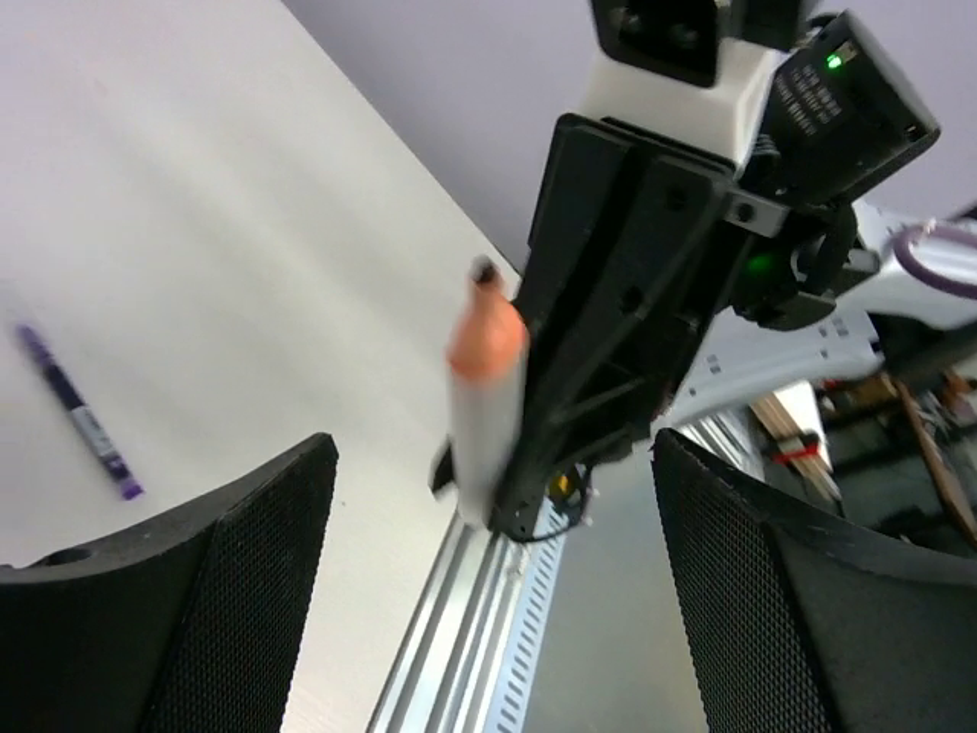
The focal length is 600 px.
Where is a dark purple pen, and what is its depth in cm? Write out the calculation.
Position in the image: (80, 413)
Opposite edges: (21, 325), (134, 497)
Span in the image = √((134 − 21)² + (497 − 325)²) = 206 px
True span ≈ 11.5 cm
Distance = focal length × true span / span in the image = 600 × 11.5 / 206 = 33.5 cm
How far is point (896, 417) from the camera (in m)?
3.74
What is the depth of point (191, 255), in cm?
43.2
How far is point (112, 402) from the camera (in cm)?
35.2
